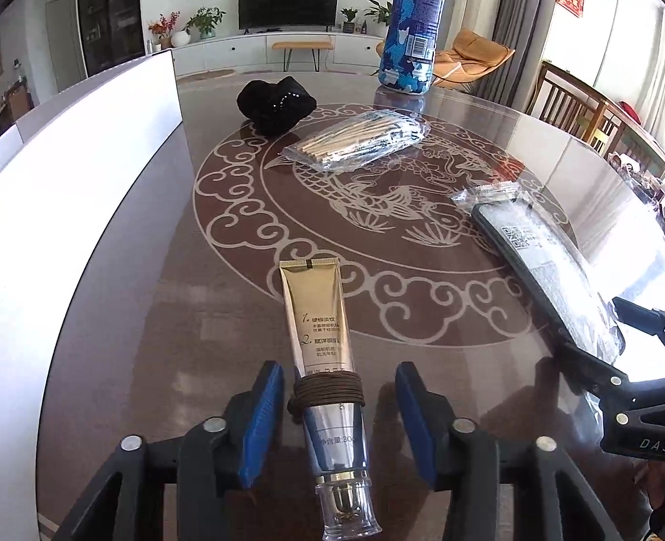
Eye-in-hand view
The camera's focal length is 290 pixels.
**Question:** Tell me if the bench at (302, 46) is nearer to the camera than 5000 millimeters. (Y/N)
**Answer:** Y

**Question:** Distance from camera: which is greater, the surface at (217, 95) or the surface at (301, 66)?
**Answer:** The surface at (301, 66)

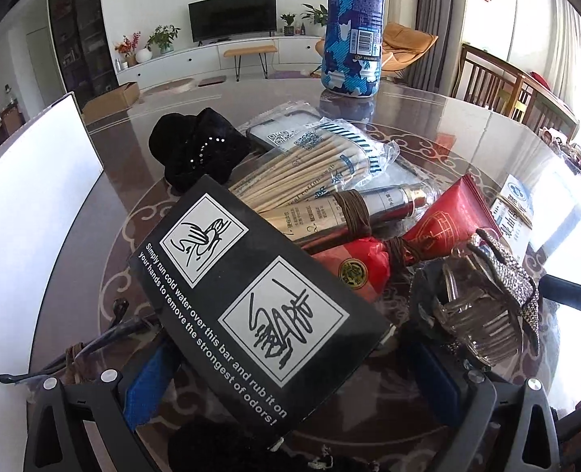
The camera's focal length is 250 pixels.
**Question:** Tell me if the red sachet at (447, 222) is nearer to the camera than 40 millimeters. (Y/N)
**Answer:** N

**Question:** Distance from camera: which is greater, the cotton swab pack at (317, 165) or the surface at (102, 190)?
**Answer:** The surface at (102, 190)

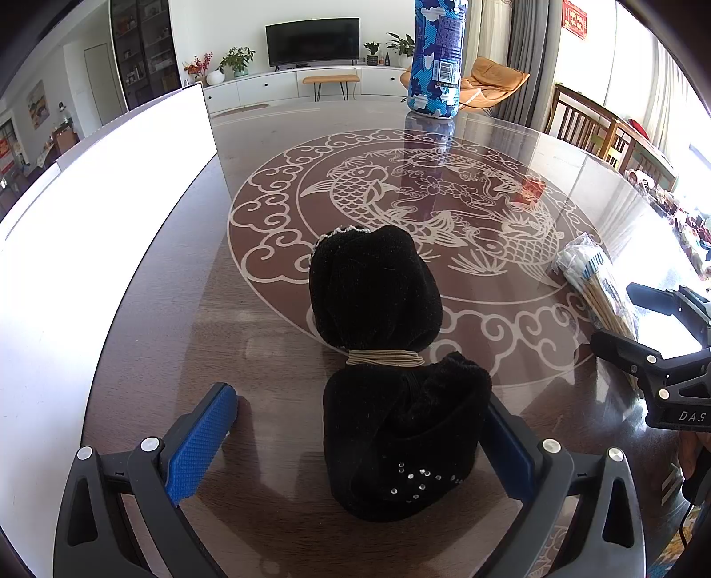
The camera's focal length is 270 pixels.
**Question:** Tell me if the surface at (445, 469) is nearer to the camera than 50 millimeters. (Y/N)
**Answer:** N

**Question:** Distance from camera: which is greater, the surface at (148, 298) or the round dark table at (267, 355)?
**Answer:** The surface at (148, 298)

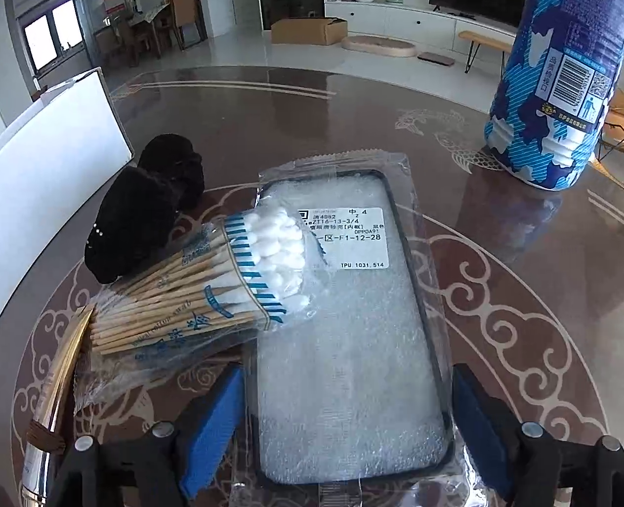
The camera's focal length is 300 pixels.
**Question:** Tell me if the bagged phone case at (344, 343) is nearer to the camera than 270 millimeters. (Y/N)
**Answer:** Y

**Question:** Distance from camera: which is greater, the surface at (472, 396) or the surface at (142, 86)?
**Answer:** The surface at (142, 86)

